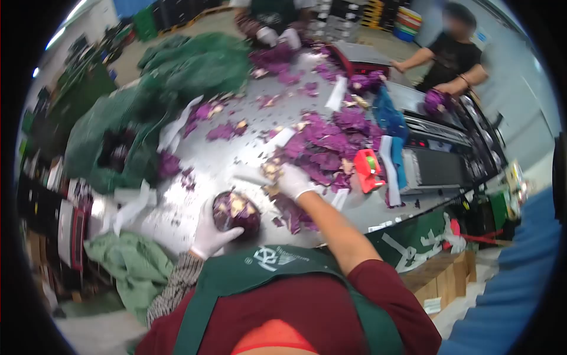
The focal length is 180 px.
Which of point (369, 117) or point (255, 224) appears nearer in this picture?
point (255, 224)

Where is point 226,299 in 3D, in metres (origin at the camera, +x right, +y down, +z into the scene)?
(-0.075, 0.142, 0.168)

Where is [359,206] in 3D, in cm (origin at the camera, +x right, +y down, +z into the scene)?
(22.8, 9.1, 56.3)

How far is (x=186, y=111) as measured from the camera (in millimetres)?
601

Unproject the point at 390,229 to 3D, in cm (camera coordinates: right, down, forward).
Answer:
(86.4, 43.4, 134.4)

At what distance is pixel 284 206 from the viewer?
1.727 ft

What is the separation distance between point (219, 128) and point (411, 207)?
779 millimetres

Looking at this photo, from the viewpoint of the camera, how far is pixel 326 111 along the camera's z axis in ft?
2.248

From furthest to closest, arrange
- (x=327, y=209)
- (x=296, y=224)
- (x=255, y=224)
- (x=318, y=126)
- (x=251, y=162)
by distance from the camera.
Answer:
(x=318, y=126)
(x=251, y=162)
(x=296, y=224)
(x=255, y=224)
(x=327, y=209)

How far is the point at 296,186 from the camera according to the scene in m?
0.453

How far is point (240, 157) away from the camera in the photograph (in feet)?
1.919

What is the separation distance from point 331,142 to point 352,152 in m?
0.082

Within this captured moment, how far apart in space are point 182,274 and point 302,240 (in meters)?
0.332

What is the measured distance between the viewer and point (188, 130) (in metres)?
0.601

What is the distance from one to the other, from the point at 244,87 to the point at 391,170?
0.677 meters

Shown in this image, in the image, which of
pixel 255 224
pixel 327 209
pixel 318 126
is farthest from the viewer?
pixel 318 126

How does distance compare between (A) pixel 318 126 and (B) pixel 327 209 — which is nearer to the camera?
(B) pixel 327 209

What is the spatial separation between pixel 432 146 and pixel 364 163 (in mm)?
323

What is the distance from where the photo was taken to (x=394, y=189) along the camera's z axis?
0.558 m

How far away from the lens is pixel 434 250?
4.290ft

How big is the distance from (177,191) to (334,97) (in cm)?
71.5

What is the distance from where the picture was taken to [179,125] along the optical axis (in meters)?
0.593
